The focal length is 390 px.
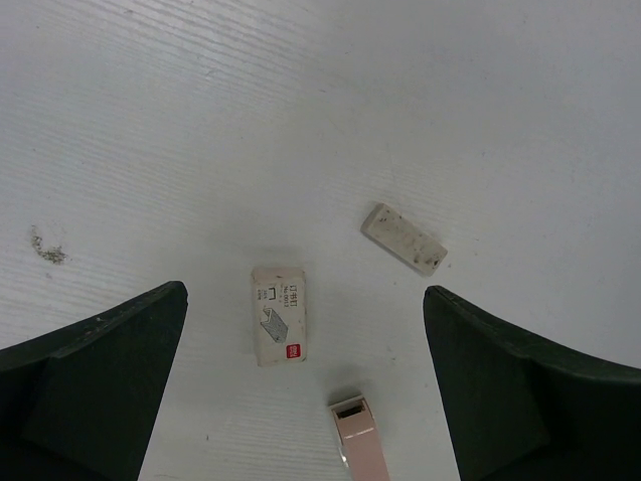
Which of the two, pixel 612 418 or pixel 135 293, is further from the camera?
pixel 135 293

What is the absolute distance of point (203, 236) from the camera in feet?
0.721

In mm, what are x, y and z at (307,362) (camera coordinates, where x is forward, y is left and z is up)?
(250, 8, -78)

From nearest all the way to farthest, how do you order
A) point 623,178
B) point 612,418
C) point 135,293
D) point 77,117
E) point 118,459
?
1. point 612,418
2. point 118,459
3. point 77,117
4. point 135,293
5. point 623,178

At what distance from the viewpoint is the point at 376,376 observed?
0.867ft

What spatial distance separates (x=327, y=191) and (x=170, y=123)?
0.092m

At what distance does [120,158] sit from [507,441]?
0.205 metres

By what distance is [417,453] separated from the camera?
0.287 m

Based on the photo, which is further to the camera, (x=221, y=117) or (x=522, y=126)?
(x=522, y=126)

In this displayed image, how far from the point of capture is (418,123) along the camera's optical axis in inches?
9.18

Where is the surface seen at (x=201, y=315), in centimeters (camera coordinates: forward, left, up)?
(22.9, 6.9, -4.4)

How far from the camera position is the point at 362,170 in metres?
0.232

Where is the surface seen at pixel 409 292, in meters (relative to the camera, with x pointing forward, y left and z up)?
(0.256, -0.058, -0.034)

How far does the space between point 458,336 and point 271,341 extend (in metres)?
0.136

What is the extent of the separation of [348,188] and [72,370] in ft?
0.576

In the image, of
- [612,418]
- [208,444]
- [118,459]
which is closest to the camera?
[612,418]

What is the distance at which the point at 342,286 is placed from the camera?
0.245 meters

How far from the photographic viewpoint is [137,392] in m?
0.111

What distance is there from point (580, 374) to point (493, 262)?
214 millimetres

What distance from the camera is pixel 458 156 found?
9.59 inches

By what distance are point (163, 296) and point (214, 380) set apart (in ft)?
0.424

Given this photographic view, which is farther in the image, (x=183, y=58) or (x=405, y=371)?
(x=405, y=371)

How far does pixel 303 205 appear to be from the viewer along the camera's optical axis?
0.750 feet
